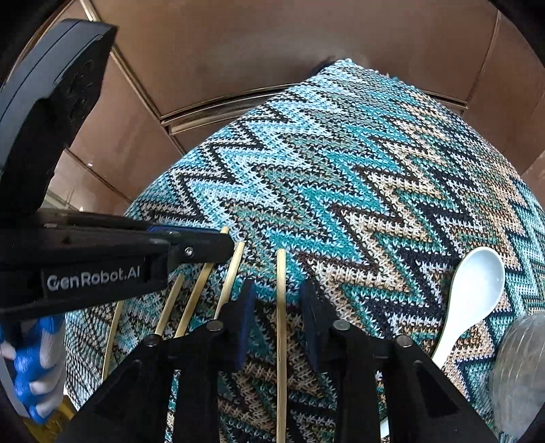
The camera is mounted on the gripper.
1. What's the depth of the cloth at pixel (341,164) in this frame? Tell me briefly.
About 148 millimeters from the camera.
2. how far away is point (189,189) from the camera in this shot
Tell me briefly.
That's 160 millimeters.
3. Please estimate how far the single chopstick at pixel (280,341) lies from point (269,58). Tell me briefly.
Straight line: 308 millimeters.
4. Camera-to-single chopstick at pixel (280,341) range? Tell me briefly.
It's roughly 110 millimeters from the lens.
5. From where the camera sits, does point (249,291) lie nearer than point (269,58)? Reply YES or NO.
YES
